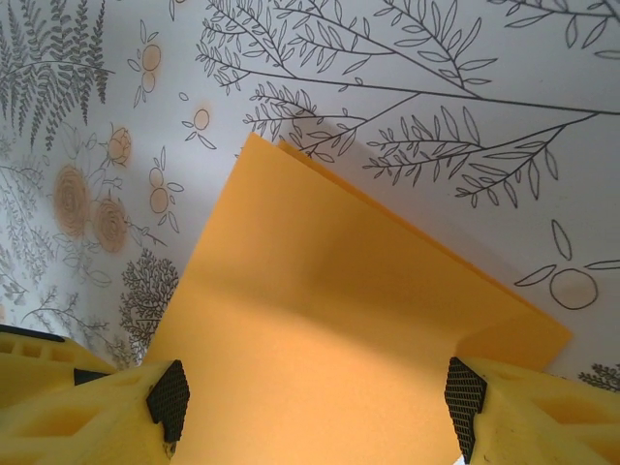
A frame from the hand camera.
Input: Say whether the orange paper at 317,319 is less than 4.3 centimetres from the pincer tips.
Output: yes
